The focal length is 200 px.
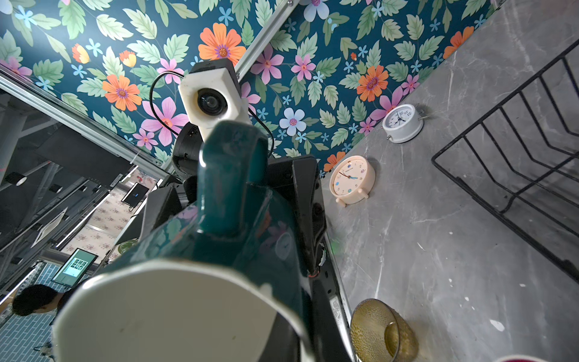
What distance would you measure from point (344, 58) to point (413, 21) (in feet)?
0.69

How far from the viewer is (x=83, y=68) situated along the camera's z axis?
0.51 meters

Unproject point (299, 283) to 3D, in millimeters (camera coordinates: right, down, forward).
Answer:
(-1, 38, 76)

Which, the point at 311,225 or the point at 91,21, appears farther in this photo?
the point at 91,21

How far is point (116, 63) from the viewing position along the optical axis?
0.52 meters

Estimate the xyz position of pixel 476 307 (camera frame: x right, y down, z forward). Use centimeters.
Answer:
(23.1, 16.8, 27.1)

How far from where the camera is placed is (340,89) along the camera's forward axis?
635 millimetres

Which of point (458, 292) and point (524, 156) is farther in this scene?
point (524, 156)

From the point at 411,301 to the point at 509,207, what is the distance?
0.646 ft

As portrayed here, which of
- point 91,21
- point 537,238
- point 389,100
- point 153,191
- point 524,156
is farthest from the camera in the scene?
point 389,100

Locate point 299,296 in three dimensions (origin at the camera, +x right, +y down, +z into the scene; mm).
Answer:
(-1, 40, 70)

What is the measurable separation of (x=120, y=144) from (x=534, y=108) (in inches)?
37.97

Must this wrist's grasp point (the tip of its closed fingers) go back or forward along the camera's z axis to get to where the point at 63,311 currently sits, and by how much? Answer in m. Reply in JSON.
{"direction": "back", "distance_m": 0.038}

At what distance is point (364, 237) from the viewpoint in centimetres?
45.3

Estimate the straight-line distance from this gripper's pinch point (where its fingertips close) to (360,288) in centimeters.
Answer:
36.2

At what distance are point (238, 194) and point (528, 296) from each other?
14.42 inches

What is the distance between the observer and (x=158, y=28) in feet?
1.63

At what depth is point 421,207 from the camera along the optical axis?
0.40 metres

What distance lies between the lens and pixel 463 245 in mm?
316

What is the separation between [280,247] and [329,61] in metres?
0.62

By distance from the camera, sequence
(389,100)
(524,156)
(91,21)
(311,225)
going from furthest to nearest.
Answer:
1. (389,100)
2. (91,21)
3. (524,156)
4. (311,225)

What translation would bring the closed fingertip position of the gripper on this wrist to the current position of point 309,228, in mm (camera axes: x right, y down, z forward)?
(5, -19, 33)

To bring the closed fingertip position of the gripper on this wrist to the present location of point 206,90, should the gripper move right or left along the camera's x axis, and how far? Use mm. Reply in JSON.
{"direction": "left", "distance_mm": 66}

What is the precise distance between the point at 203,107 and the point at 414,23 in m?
0.68

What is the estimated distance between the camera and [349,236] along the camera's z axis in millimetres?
482

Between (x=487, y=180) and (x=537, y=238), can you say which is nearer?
(x=537, y=238)

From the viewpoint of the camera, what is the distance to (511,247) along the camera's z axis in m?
0.28
